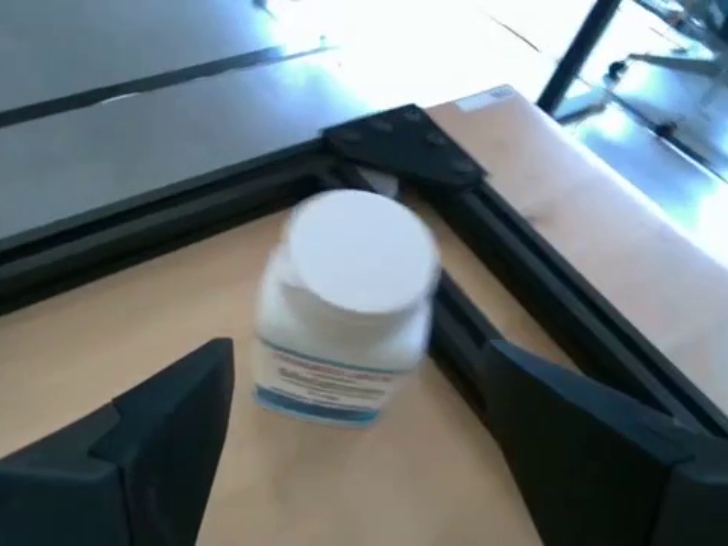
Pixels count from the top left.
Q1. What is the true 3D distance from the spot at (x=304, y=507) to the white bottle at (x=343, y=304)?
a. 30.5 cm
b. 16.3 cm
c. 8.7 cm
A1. c

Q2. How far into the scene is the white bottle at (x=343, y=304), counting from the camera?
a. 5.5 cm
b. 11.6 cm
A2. b

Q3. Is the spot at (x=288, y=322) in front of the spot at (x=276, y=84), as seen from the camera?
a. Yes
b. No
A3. a

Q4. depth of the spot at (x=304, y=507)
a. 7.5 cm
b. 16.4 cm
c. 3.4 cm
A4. b

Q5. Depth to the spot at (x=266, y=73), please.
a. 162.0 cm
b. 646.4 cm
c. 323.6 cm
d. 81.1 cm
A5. a

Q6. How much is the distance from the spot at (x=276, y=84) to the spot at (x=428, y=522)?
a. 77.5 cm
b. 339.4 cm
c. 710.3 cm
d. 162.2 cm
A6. d

